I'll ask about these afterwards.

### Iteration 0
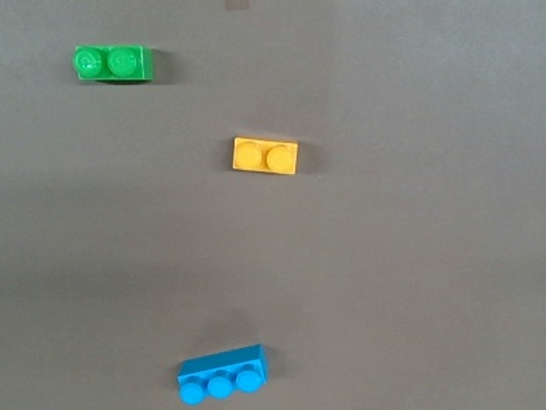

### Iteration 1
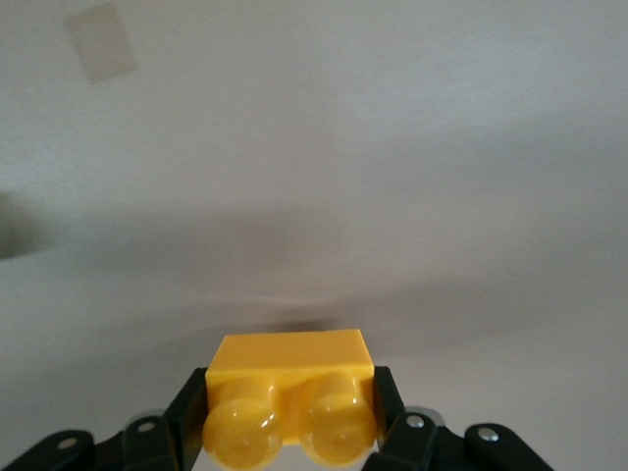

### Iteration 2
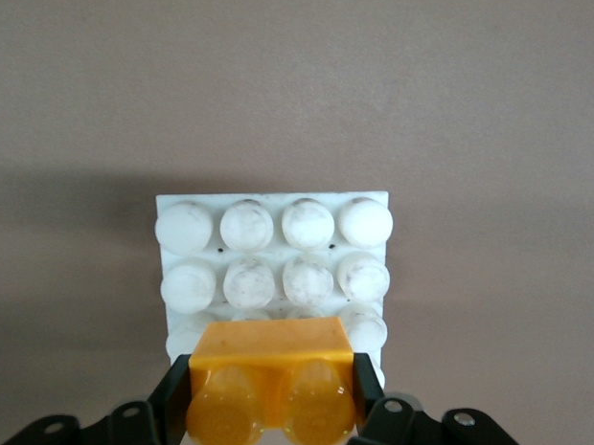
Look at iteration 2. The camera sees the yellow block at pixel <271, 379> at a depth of 136 mm.
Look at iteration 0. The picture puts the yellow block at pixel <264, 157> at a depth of 523 mm.
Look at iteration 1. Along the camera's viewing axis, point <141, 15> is 167 mm out.
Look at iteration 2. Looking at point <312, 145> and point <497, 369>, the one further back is point <497, 369>.
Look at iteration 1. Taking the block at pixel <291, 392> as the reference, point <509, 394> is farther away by 84 mm.
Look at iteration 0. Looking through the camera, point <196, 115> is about 552 mm away.
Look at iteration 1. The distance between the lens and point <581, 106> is 192 mm.
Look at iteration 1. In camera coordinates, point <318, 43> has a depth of 176 mm.
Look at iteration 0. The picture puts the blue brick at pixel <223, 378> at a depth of 560 mm.
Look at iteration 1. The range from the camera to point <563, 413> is 227 mm.
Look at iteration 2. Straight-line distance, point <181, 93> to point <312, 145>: 74 mm.
